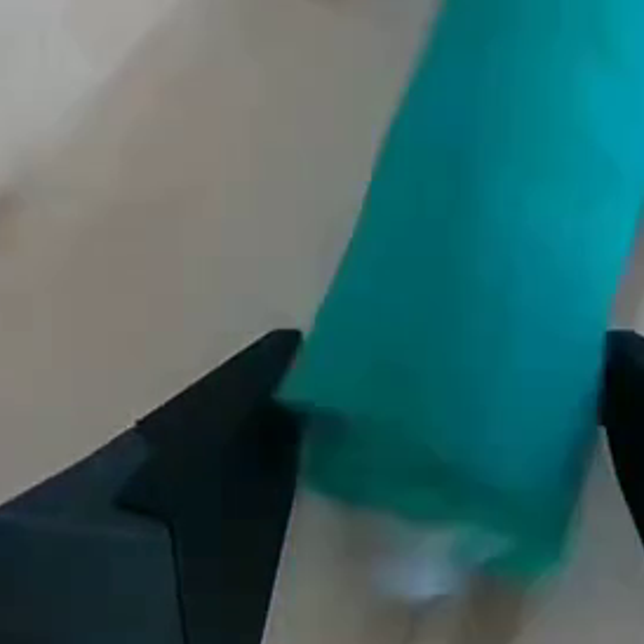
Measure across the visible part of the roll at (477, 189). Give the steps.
Actual size ≈ 3.7 cm
Edge pixels: (377, 160), (636, 236)
Size in pixels = √((636 − 377)² + (236 − 160)²) = 270 px
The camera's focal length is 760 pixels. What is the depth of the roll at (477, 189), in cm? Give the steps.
Depth = focal length × actual size ÷ size in pixels = 760 × 3.7 ÷ 270 = 10.4 cm
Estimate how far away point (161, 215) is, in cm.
12.4
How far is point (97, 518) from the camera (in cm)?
5.8
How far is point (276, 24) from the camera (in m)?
0.143
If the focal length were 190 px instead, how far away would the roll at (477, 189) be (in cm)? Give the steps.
Depth = focal length × actual size ÷ size in pixels = 190 × 3.7 ÷ 270 = 2.6 cm
